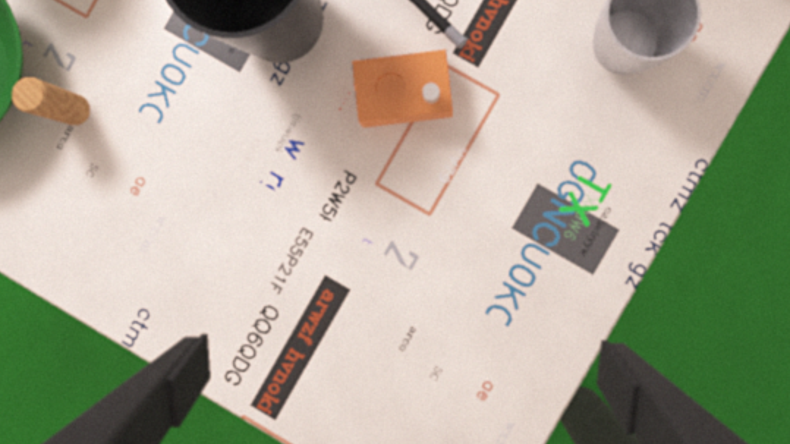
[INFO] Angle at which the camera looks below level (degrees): 85
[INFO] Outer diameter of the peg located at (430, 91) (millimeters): 10
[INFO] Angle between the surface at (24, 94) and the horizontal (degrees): 0
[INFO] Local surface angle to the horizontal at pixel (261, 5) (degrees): 0
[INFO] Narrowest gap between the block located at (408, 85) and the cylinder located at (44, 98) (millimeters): 186
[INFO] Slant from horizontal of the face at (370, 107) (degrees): 0
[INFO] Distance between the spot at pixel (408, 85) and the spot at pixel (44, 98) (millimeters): 223
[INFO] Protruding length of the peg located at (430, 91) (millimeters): 11
